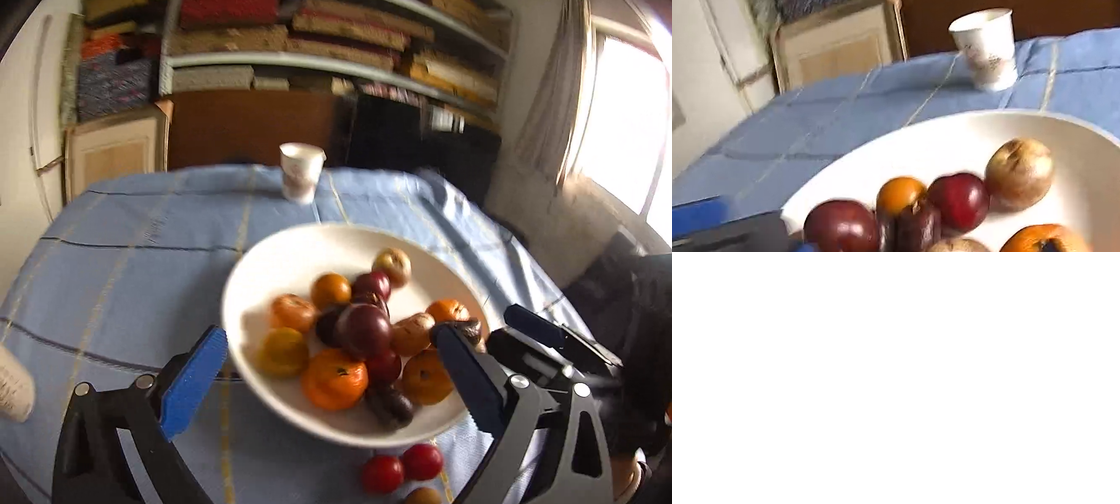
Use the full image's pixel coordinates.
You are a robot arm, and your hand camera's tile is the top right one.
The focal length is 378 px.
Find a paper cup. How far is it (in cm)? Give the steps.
Pixel: (986, 48)
Edge pixels: (960, 53), (1015, 48)
Apparent size = sqrt((1015 - 960)**2 + (53 - 48)**2) = 55 px
Actual size ~ 6.5 cm
Distance = focal length * actual size / apparent size = 378 * 6.5 / 55 = 44.7 cm
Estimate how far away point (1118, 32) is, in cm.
44.7
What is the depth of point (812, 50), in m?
1.461
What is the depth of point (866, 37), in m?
1.348
